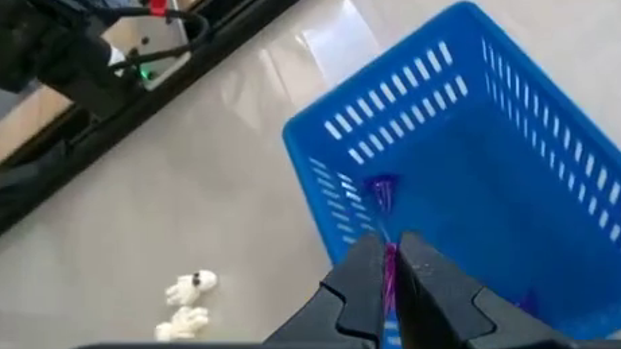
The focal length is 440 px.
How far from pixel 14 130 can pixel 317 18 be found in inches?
15.68

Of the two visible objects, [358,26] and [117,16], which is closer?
[358,26]

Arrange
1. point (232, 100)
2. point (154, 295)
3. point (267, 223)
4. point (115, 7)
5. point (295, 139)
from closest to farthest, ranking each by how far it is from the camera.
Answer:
point (295, 139) → point (267, 223) → point (154, 295) → point (232, 100) → point (115, 7)

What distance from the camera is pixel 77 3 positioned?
0.35m

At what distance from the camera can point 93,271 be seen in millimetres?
359

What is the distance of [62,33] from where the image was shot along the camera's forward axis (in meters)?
0.34

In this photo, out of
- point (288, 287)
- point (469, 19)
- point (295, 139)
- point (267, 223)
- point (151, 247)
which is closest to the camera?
point (469, 19)

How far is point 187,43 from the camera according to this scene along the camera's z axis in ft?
1.26

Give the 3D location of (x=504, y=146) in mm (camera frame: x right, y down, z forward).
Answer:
(101, -15, 219)

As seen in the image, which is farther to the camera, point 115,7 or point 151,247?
point 115,7

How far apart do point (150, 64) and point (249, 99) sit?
0.11 m

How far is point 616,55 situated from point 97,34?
1.218 ft

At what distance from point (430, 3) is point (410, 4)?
1.5cm

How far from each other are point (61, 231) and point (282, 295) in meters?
0.25

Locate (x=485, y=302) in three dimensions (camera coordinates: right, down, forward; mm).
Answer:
(28, 20, 67)

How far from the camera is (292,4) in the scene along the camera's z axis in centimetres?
37.0

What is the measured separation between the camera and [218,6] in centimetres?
40.1

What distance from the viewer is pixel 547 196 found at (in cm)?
19.6

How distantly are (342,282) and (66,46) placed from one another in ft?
1.15

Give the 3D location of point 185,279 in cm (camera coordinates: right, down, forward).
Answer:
(-8.0, 6.8, 29.3)

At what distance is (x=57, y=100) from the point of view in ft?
1.64

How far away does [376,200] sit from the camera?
0.801 feet

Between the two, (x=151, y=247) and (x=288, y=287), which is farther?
(x=151, y=247)
